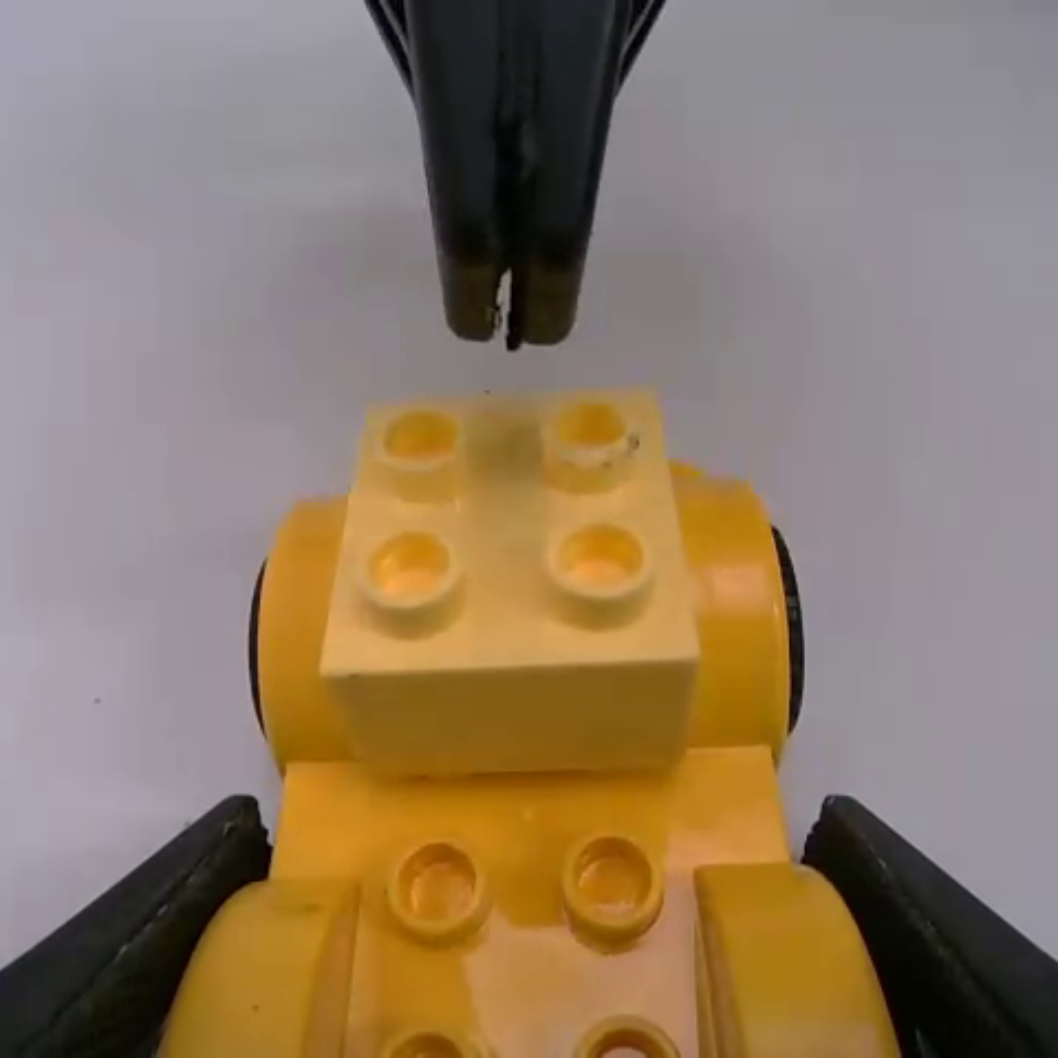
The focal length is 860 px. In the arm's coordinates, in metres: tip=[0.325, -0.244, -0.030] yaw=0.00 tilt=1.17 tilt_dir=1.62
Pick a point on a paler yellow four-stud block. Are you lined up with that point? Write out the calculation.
Paler yellow four-stud block: pixel (514, 721)
Going straight down, the gripper lands at: (530, 849)
Error right in the picture ≈ 0.001 m
Error up in the picture ≈ 0.002 m
Picture right, in the arm's axes = (cos(yaw), sin(yaw)) = (cos(0.00), sin(0.00)) = (1.000, 0.000)
Picture up, in the arm's axes = (-sin(yaw), cos(yaw)) = (0.000, 1.000)
Move = error right × picture right + error up × picture up = 0.001 × (1.000, 0.000) + 0.002 × (0.000, 1.000) = (0.001, 0.002) m
Target = tip + move = (0.325, -0.244) + (0.001, 0.002) = (0.326, -0.242) m
Length of the move = √(0.001² + 0.002²) = 0.002 m
Lined up (within 0.02 m)? 0.002 < 0.02, so yes
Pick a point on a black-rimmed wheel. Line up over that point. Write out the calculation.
Black-rimmed wheel: pixel (785, 627)
Going straight down, the gripper lands at: (530, 849)
Error right in the picture ≈ 0.028 m
Error up in the picture ≈ 0.015 m
Picture right, in the arm's axes = (cos(yaw), sin(yaw)) = (cos(0.00), sin(0.00)) = (1.000, 0.000)
Picture up, in the arm's axes = (-sin(yaw), cos(yaw)) = (0.000, 1.000)
Move = error right × picture right + error up × picture up = 0.028 × (1.000, 0.000) + 0.015 × (0.000, 1.000) = (0.028, 0.015) m
Target = tip + move = (0.325, -0.244) + (0.028, 0.015) = (0.353, -0.229) m
Length of the move = √(0.028² + 0.015²) = 0.032 m
Lined up before the move (within 0.02 m)? 0.032 ≥ 0.02, so no
